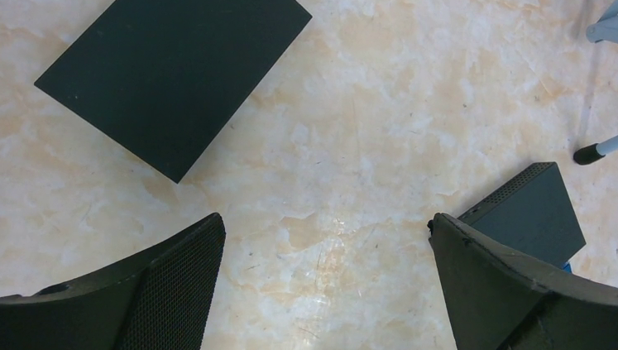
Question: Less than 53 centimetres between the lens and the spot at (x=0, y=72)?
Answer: Yep

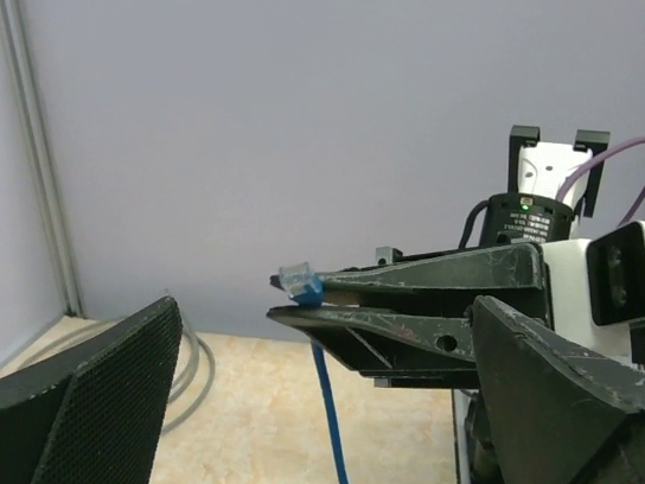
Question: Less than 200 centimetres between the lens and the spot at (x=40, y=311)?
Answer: Yep

